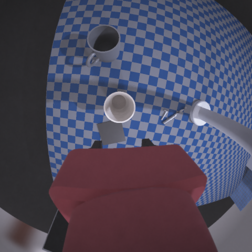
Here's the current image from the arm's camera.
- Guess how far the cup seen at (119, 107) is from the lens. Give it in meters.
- 0.35 meters
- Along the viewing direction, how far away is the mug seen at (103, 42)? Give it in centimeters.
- 28 centimeters
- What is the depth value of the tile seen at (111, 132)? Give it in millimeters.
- 373 millimeters
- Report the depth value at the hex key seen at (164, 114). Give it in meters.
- 0.36 meters
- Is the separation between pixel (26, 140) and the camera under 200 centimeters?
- yes
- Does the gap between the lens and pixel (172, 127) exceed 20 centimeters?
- yes
